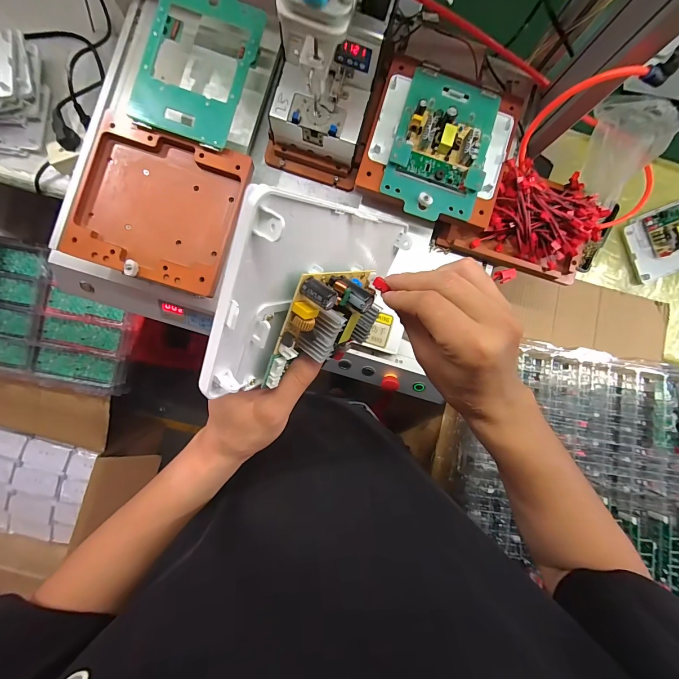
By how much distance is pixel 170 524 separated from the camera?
26.7 centimetres

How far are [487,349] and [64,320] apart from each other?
1099 mm

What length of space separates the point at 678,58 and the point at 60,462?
168.3cm

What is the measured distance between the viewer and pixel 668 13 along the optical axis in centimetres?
32.9

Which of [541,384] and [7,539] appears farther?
[7,539]

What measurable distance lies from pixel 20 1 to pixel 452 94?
2.786 feet

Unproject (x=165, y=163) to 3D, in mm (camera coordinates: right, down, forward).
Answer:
(-239, -242, 447)

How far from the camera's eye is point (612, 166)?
1.848ft

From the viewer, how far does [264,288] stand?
0.187 metres

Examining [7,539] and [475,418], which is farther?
[7,539]

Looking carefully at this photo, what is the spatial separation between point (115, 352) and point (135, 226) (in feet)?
1.979

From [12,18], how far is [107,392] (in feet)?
2.675

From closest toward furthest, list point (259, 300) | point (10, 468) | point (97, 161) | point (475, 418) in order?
point (259, 300) → point (475, 418) → point (97, 161) → point (10, 468)

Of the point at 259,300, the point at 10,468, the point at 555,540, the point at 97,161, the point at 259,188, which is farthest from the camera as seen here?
the point at 10,468

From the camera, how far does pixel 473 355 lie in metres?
0.204

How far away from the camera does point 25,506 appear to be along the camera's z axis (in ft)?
3.697

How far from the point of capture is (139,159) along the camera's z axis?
444 mm

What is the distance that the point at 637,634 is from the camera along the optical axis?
230 mm

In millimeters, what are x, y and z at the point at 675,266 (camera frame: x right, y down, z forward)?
(698, -151, 675)

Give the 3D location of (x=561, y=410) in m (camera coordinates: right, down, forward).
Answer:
(0.343, 0.109, 0.501)

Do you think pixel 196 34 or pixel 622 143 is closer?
pixel 196 34

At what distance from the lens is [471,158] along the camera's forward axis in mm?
441

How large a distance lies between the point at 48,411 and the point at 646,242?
63.66 inches
